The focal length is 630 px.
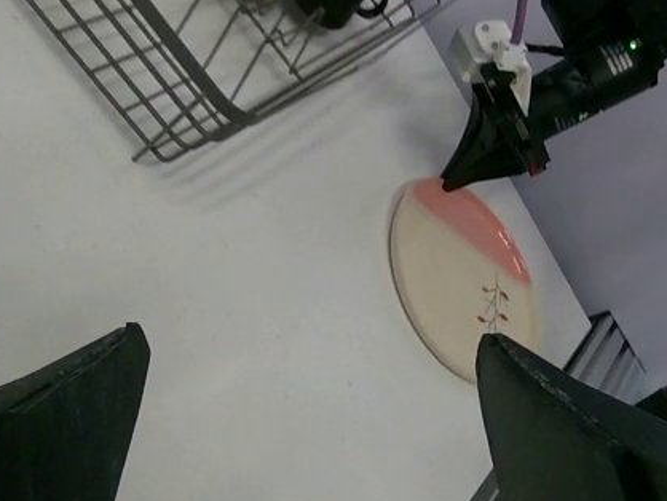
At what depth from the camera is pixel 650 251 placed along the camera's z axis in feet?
2.434

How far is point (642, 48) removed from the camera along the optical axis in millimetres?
503

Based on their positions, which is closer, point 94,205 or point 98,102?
point 94,205

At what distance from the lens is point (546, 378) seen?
11.0 cm

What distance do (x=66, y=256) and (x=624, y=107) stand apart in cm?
61.7

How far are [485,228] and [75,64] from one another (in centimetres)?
42.5

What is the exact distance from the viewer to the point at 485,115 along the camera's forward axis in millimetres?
537

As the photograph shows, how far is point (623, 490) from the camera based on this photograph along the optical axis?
7.4 cm

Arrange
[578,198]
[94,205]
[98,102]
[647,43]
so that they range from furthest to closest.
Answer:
[578,198] > [647,43] > [98,102] > [94,205]

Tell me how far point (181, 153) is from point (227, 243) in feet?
0.222

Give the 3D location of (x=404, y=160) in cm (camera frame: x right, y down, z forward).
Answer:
(7.0, -8.9, 62.1)

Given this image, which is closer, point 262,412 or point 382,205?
point 262,412

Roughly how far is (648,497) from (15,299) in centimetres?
32.8

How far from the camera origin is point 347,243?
0.517 metres

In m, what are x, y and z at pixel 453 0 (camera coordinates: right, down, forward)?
(0.148, -0.307, 0.774)

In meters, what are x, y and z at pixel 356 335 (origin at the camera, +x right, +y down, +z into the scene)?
(0.018, 0.066, 0.483)

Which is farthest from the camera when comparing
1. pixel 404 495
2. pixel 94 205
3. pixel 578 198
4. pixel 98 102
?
pixel 578 198

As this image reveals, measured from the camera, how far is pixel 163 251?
1.307 feet

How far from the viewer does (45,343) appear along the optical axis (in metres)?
0.328

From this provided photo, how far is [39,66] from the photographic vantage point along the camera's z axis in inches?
15.42

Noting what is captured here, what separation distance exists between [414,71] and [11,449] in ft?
2.210

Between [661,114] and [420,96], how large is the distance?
265mm

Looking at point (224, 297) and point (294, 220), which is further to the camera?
point (294, 220)
